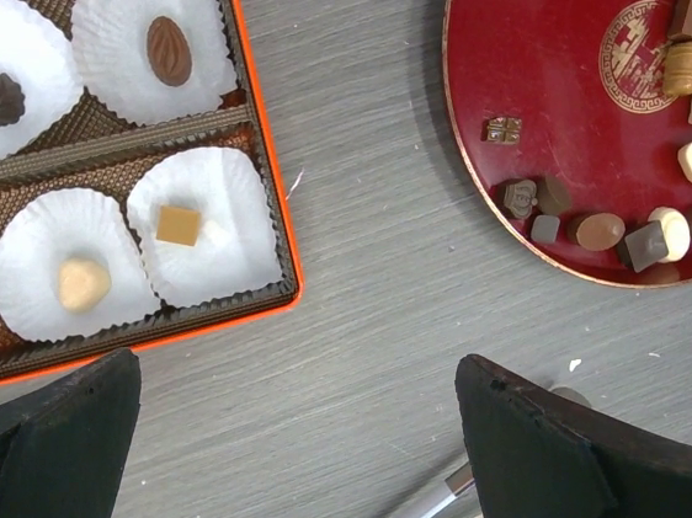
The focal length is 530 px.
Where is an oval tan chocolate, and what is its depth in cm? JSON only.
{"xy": [597, 230], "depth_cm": 34.8}
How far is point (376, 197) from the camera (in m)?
0.346
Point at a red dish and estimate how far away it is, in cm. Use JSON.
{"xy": [553, 64], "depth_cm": 34.2}
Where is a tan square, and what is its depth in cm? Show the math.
Location: (180, 220)
Opposite edges: (158, 222), (199, 229)
Apparent size = sqrt((199 - 158)^2 + (229 - 222)^2) = 42 px
Real size ≈ 2.4 cm
Distance = focal length * real size / apparent size = 530 * 2.4 / 42 = 30.3 cm
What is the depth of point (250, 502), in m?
0.373
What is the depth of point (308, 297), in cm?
35.2
